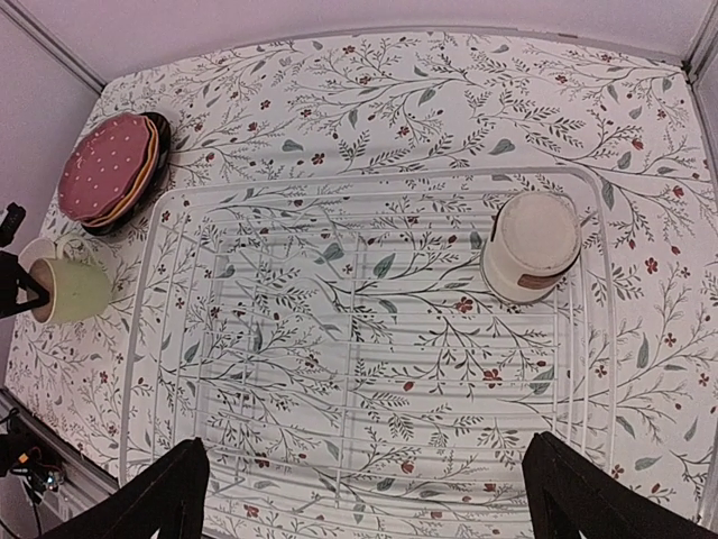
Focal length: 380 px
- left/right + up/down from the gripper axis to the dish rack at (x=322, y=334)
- 3.9 centimetres left and 13.8 centimetres down
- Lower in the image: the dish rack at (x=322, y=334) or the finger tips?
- the finger tips
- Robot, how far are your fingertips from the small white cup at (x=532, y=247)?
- 20.6 centimetres
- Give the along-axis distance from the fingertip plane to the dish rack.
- 25.8 centimetres
